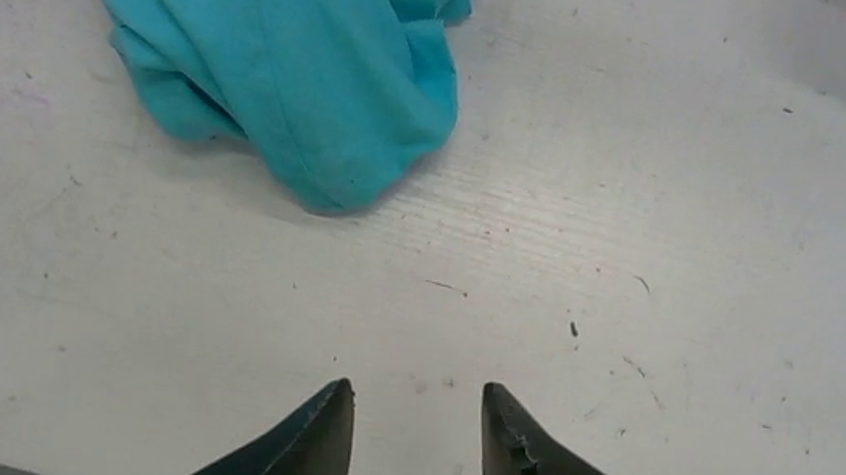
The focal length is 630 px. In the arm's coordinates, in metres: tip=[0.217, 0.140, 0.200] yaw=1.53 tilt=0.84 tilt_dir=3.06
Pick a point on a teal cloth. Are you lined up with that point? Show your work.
Teal cloth: at (297, 44)
Going straight down, the gripper lands at: (416, 342)
Error right in the image ≈ -0.050 m
Error up in the image ≈ 0.130 m
Image right, in the arm's axes = (cos(yaw), sin(yaw)) = (cos(1.53), sin(1.53)) = (0.041, 0.999)
Image up, in the arm's axes = (-sin(yaw), cos(yaw)) = (-0.999, 0.041)
Move = error right × image right + error up × image up = -0.050 × (0.041, 0.999) + 0.130 × (-0.999, 0.041) = (-0.132, -0.045) m
Target = tip + move = (0.217, 0.140) + (-0.132, -0.045) = (0.085, 0.095) m
Distance to move = √((-0.132)² + (-0.045)²) = 0.139 m
Lined up (within 0.02 m)? 0.139 ≥ 0.02, so no
